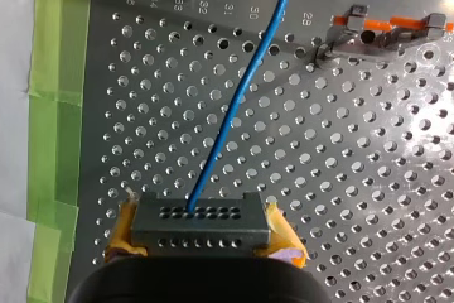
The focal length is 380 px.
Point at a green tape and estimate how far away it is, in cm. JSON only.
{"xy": [62, 15], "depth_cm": 32.0}
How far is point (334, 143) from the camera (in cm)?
30.2
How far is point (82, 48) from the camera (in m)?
0.323
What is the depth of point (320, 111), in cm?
29.9
